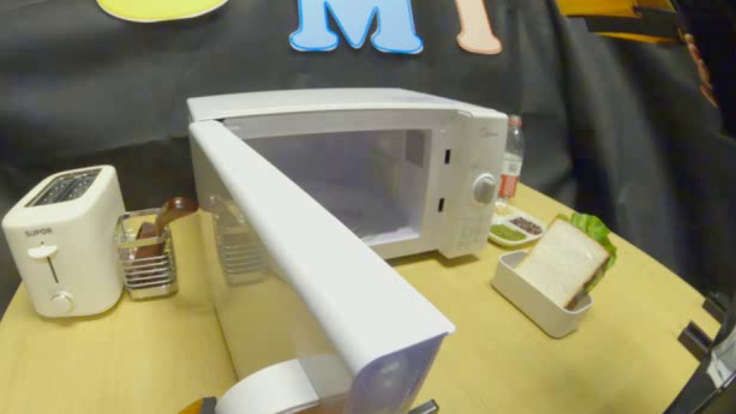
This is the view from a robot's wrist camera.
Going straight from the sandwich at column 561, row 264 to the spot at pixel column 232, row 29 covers 30.1 in.
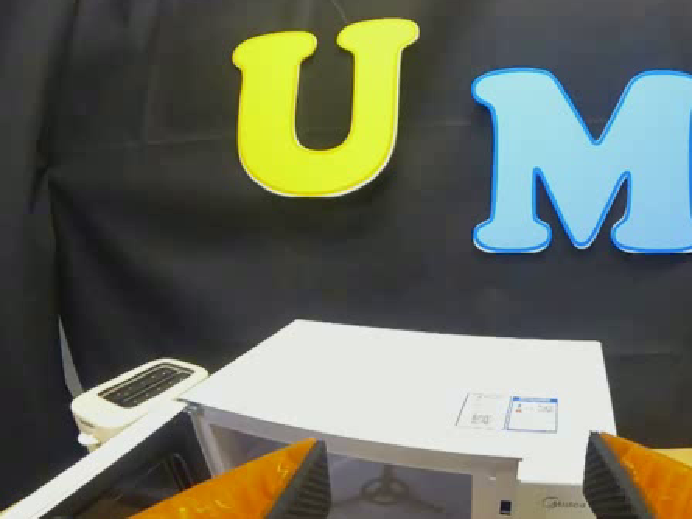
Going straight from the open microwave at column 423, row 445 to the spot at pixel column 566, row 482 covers 4.7 in.
